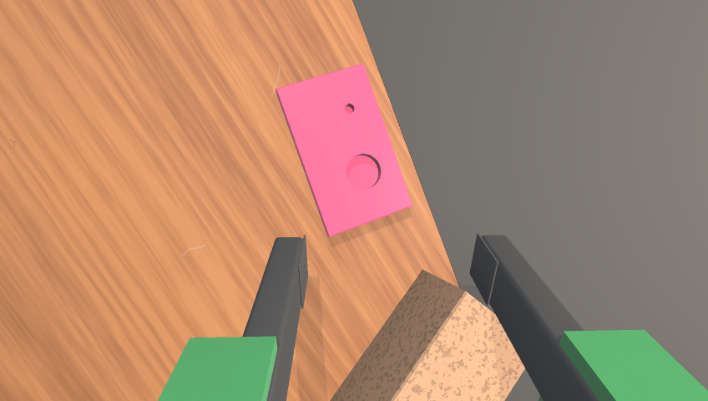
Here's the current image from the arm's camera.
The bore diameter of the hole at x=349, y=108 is 5 millimetres.
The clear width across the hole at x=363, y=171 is 17 millimetres.
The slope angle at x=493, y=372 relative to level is 0°.
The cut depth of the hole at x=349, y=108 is 5 millimetres.
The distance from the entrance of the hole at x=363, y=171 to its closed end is 6 millimetres.
